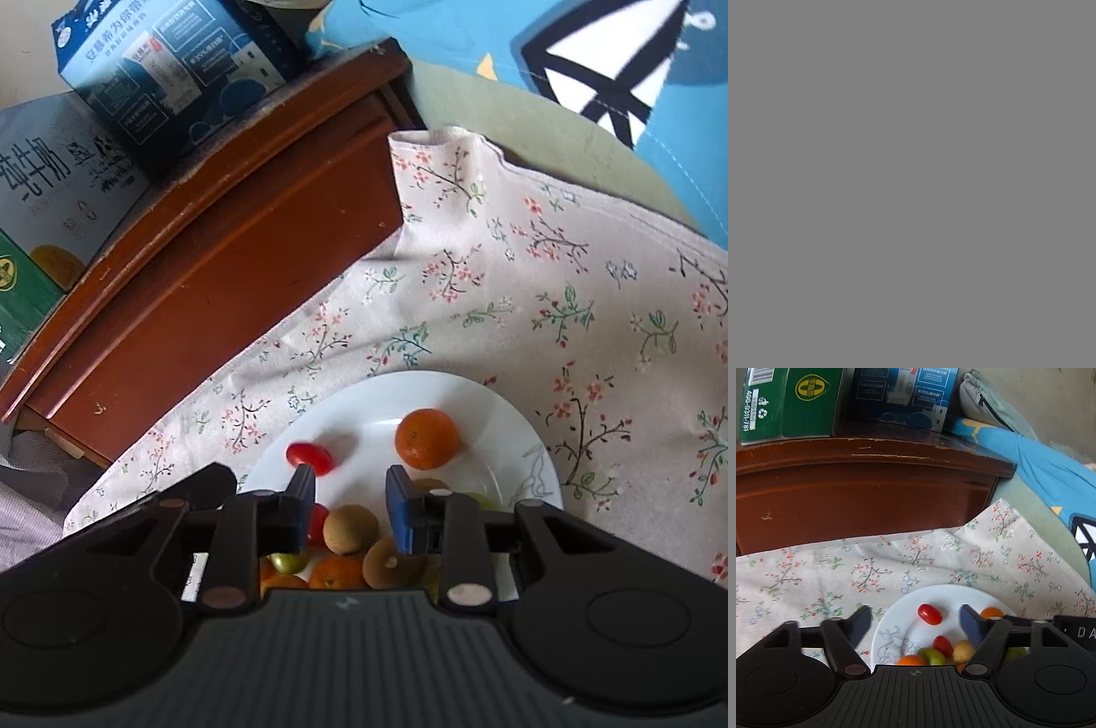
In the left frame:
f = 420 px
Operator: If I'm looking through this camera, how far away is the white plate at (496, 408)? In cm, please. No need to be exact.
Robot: about 21 cm
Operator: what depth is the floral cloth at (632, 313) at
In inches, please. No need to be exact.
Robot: about 7 in
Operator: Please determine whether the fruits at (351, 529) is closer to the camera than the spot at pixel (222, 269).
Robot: yes
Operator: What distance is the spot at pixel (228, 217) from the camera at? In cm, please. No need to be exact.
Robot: about 29 cm
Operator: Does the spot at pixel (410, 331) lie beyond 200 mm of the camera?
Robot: yes
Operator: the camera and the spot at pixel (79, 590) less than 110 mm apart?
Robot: yes
